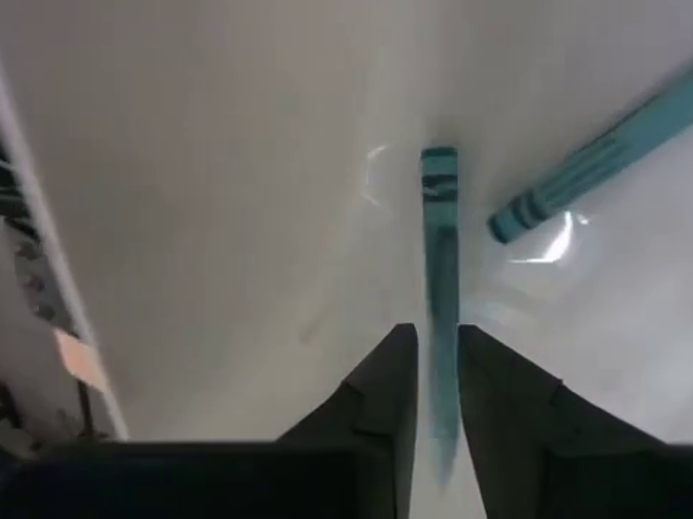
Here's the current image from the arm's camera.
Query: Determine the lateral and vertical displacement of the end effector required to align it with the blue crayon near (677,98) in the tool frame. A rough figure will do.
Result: right: 46 mm, up: 55 mm
